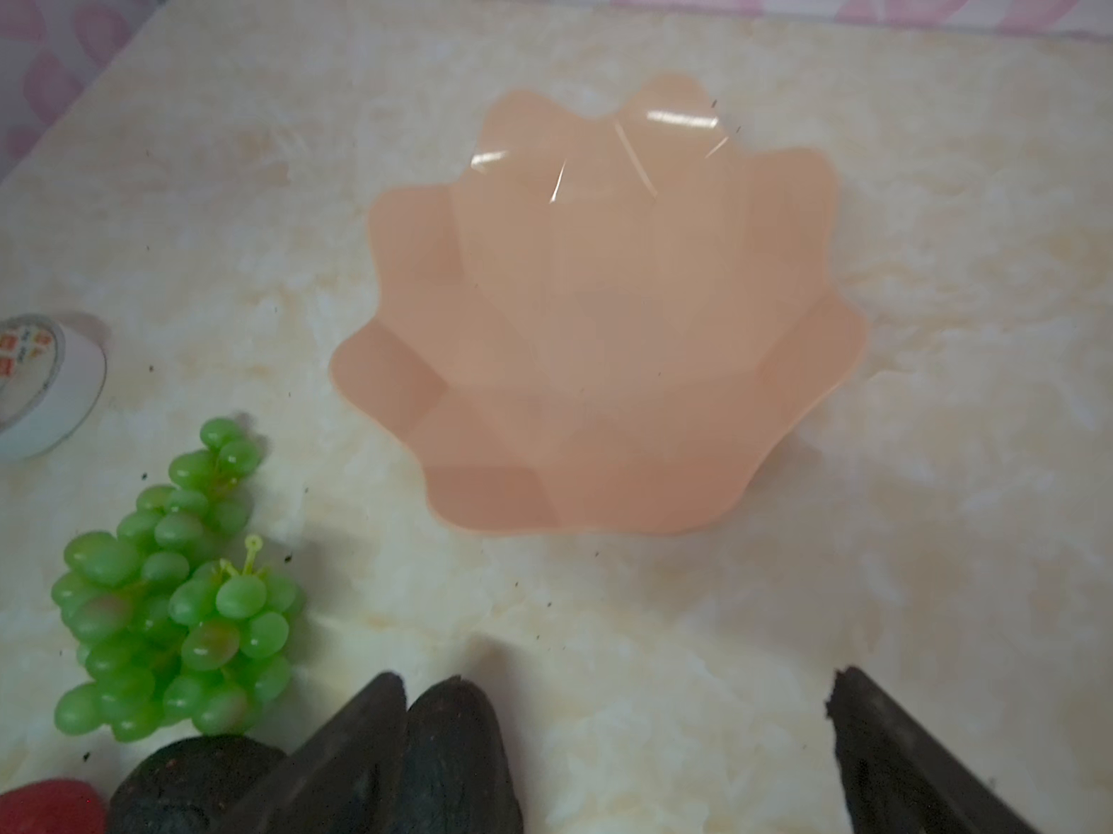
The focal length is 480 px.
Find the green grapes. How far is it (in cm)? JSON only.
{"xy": [175, 588], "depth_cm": 22.9}
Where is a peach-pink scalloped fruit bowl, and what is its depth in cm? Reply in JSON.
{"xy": [601, 331], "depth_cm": 28.2}
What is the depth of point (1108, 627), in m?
0.208
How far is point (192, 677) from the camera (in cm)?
20.6
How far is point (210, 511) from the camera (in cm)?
25.8
